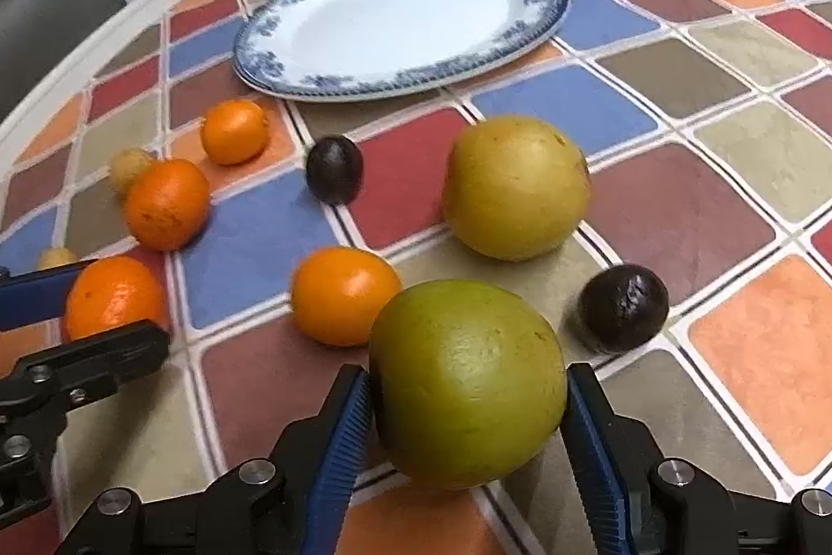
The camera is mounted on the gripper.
### From this view, does the green fruit at (468, 372) appear narrower than 1.7 cm? Reply YES or NO.
NO

### Which side is the orange at (341, 288) on compared to the green fruit at (468, 372) in the image, right or left?
left

### vertically in the picture, does the plate at (400, 22) go down or up to reach the green fruit at (468, 372)?
down

### Please state whether the orange at (341, 288) is down or up from the plate at (400, 22) in the image frame.
down

### Is the plate at (400, 22) farther from the camera than the green fruit at (468, 372)? Answer farther if so, closer if not.
farther

### which direction in depth does the green fruit at (468, 372) travel to get to the orange at (341, 288): farther from the camera or closer to it?
farther

